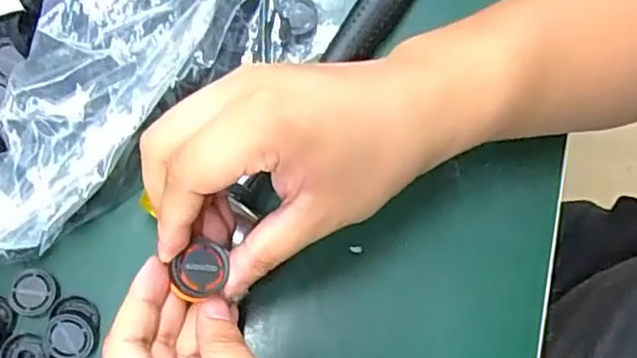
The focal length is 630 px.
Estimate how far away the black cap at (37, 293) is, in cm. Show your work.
Opposite edges: (9, 294), (59, 293)
Real span ≈ 2.6 cm
Span in the image = √((59 − 9)² + (294 − 293)²) = 50 px
Depth = focal length × real span ÷ span in the image = 630 × 2.6 ÷ 50 = 32.8 cm
